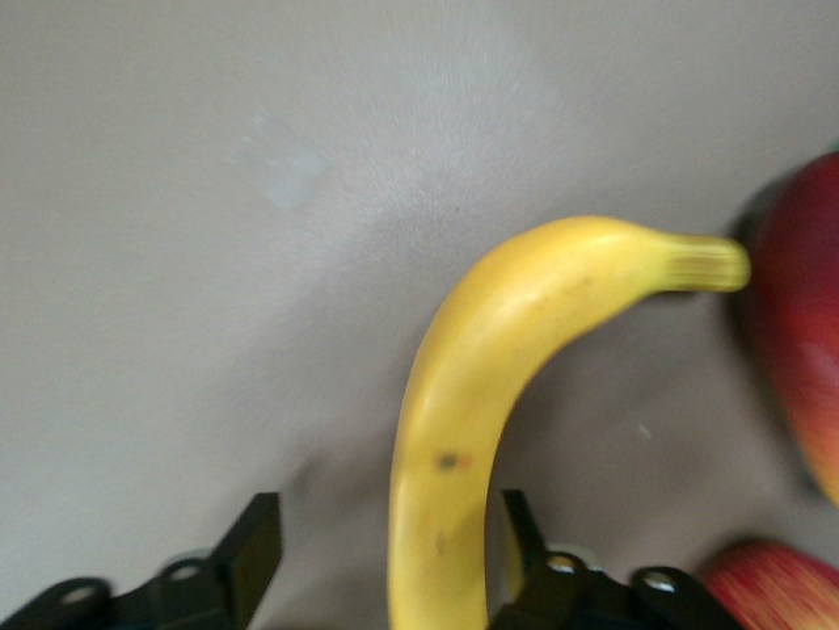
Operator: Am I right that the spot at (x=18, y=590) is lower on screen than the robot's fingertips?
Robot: yes
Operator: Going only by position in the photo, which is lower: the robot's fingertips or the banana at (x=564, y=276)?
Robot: the robot's fingertips
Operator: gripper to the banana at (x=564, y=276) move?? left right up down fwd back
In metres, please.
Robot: right: 0.053 m, up: 0.076 m and back: 0.003 m
